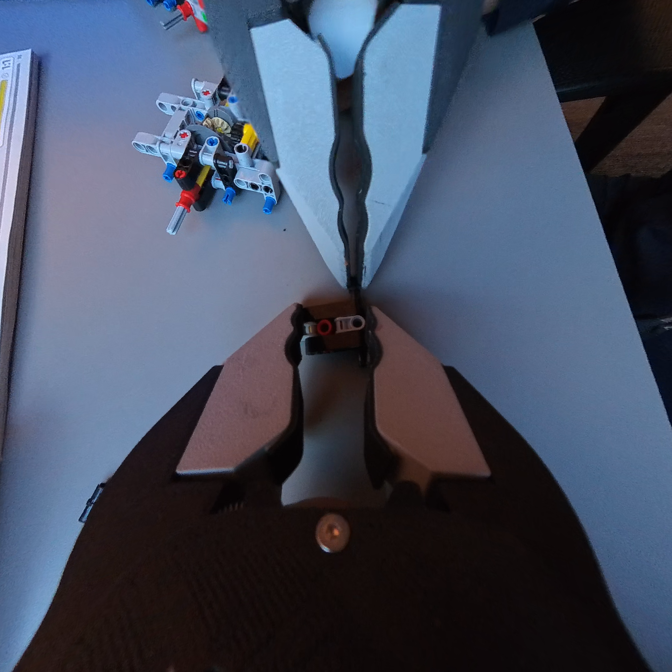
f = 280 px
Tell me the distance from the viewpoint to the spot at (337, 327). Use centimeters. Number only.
14.1
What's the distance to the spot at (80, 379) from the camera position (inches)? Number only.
5.8
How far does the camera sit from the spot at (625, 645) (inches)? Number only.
1.6
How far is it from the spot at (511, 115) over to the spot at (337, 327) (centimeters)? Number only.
18.8
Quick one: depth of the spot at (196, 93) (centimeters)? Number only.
16.6
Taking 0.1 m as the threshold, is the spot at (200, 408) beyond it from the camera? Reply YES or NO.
NO
